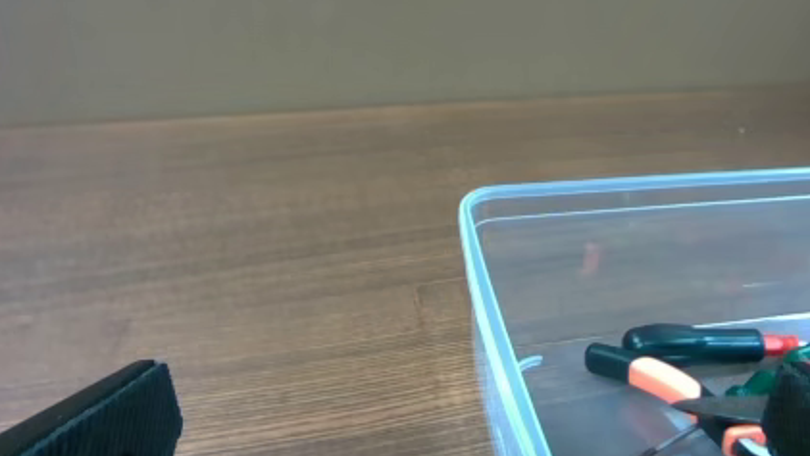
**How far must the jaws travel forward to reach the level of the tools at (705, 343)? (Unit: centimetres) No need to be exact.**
19 centimetres

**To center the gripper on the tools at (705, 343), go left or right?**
right

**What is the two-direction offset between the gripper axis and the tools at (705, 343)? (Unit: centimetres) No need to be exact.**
12 centimetres right / 15 centimetres down

